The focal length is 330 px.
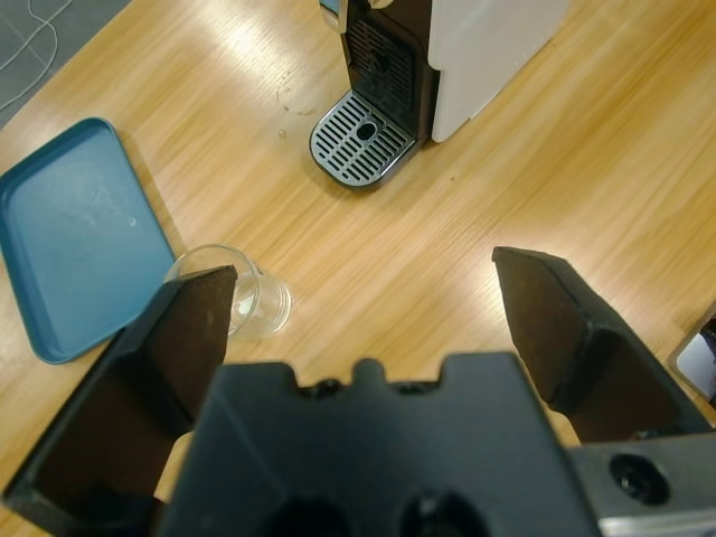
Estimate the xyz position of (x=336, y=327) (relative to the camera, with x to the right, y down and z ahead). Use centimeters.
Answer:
(-2.7, 3.4, 30.8)

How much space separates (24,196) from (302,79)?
0.341 meters

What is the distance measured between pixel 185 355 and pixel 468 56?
0.854 ft

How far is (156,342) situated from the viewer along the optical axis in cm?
7.6

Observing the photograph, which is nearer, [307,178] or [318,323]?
[318,323]

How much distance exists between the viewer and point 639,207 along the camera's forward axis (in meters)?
0.296

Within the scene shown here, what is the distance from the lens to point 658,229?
29.1 centimetres

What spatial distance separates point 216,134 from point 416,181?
21.8 cm

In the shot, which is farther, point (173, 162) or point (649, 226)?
point (173, 162)

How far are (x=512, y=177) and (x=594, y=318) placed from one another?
277 mm

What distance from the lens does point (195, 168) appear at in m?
0.349

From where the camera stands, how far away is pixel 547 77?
12.74 inches

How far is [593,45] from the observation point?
0.324 meters

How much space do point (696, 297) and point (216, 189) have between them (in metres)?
0.456

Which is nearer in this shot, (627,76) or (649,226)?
(649,226)

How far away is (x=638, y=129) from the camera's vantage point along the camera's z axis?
1.005 ft

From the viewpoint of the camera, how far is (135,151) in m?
0.359

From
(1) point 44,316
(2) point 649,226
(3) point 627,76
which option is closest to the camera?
(2) point 649,226

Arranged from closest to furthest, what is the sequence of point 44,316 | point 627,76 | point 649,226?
point 649,226 → point 627,76 → point 44,316

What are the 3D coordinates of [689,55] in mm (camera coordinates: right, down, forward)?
(323, -234, 312)

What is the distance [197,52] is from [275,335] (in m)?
0.333

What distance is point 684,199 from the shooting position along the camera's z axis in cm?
29.2

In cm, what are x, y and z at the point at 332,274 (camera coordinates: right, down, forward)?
(-3.1, -1.5, 31.6)
